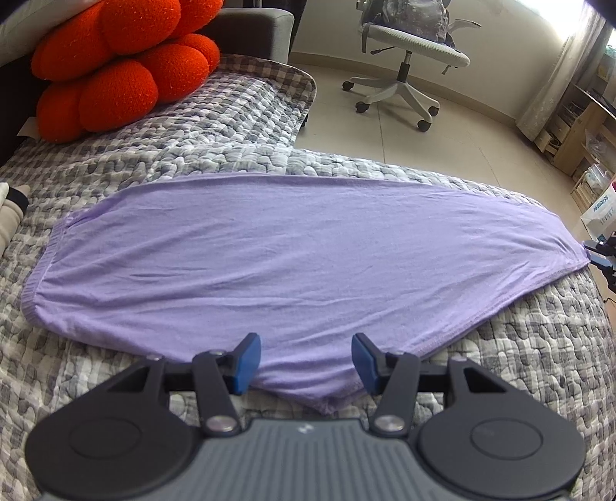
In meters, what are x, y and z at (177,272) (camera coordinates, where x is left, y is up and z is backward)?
(0.088, 0.000, -0.185)

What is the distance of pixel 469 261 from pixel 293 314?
0.16m

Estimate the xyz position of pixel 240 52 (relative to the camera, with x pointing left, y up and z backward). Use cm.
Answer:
(13.6, 46.5, -47.0)

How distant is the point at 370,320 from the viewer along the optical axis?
7.21 inches

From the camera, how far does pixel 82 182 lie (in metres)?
0.26

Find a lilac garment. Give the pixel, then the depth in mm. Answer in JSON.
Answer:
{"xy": [292, 246], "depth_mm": 209}

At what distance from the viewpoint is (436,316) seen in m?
0.19

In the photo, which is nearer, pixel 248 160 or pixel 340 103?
pixel 248 160

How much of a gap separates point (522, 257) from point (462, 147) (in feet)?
4.23

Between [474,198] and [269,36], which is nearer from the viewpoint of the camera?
[474,198]

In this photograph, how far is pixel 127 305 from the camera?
16.8 cm

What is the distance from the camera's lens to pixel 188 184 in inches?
9.11

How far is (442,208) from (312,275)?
6.28 inches

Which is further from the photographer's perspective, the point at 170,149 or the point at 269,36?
the point at 269,36

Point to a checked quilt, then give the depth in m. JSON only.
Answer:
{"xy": [519, 354], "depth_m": 0.185}

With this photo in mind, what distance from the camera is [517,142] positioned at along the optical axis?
4.879 ft

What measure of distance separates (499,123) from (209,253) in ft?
7.75

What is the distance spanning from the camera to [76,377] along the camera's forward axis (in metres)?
0.14

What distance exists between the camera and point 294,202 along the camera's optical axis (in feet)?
0.77
